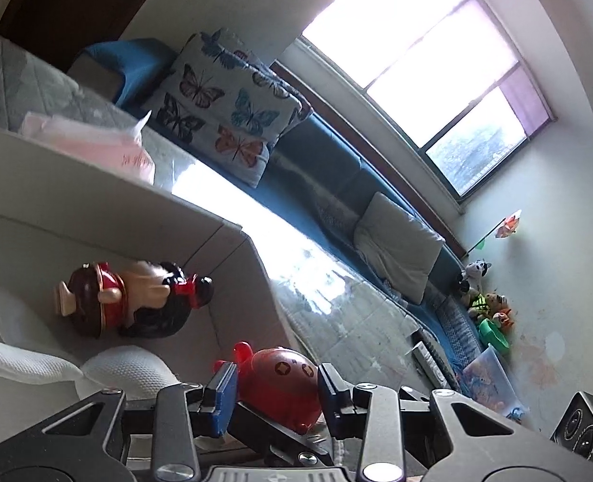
Which is farther from the spot the photo was taken from, the pink plastic bag at <86, 140> or the red dress at <111, 311>? The pink plastic bag.
Which one is closer up, the spot at pixel <440, 266> or the white cardboard box at <200, 214>? The white cardboard box at <200, 214>.
Farther one, the red round pig toy at <283, 386> or the butterfly pillow at <224, 102>? The butterfly pillow.
From where the camera is, is the spot at pixel <103, 101> the more distant one compared to the spot at pixel <447, 25>? Return a boolean. False
Depth estimate for the spot at pixel <282, 297>, please. Give it in millimeters. 420 mm.
